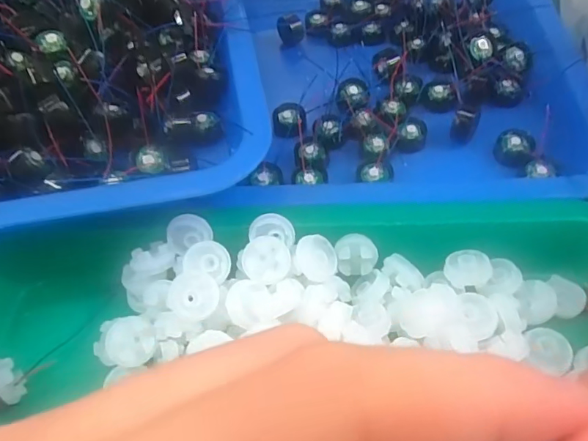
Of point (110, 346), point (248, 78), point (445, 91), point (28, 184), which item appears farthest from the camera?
point (445, 91)

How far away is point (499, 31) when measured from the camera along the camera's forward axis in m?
0.35

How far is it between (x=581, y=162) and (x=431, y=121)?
90 mm

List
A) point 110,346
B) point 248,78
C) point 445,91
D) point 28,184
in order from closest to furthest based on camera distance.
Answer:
point 110,346 → point 28,184 → point 248,78 → point 445,91

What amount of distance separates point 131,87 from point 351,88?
138 millimetres

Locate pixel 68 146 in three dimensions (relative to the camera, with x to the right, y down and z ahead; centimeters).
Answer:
(-11.6, -3.8, 25.6)

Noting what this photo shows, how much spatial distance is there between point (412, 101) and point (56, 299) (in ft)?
0.80

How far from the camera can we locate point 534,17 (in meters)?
0.33

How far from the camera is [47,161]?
24.2 centimetres

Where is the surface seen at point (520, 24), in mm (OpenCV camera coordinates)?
(154, -133, 338)

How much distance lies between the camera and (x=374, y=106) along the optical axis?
0.32 m

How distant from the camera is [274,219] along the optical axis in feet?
0.75

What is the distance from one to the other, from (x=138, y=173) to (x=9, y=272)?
3.19 inches

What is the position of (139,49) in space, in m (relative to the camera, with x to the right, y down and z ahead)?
(-0.082, -0.091, 0.264)

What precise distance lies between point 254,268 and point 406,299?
71 mm

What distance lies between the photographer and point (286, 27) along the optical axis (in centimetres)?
37.0

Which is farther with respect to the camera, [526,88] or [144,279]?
[526,88]

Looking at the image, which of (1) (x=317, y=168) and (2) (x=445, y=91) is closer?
(1) (x=317, y=168)

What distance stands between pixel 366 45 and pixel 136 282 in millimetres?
248

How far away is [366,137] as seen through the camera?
299 mm

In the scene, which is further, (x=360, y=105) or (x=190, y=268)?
(x=360, y=105)

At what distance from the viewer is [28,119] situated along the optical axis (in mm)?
244

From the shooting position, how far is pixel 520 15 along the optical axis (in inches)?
13.45
